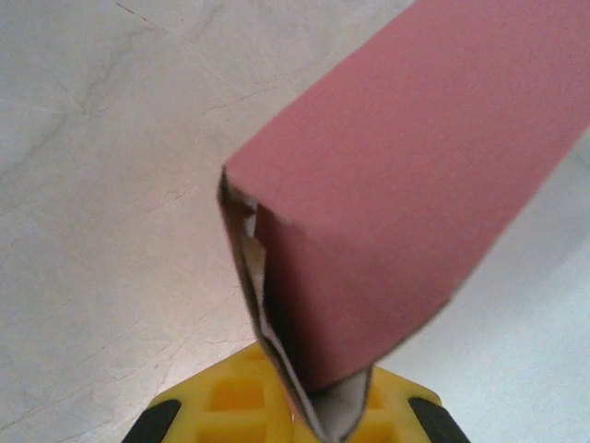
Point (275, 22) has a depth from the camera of 28 cm.
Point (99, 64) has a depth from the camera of 21 cm.
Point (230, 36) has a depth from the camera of 26 cm.
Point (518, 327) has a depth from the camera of 53 cm.
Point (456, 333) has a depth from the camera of 45 cm.
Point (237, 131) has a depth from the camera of 26 cm.
